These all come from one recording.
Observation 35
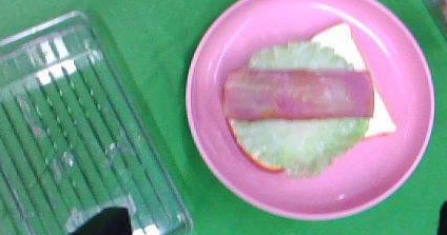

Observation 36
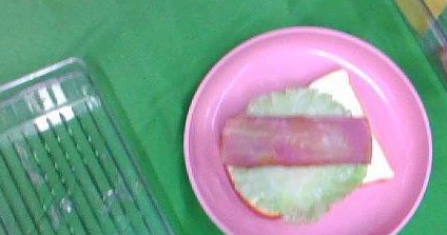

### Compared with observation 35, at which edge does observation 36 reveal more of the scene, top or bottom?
top

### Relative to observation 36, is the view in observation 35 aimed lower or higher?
lower

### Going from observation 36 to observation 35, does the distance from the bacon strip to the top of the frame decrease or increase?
decrease

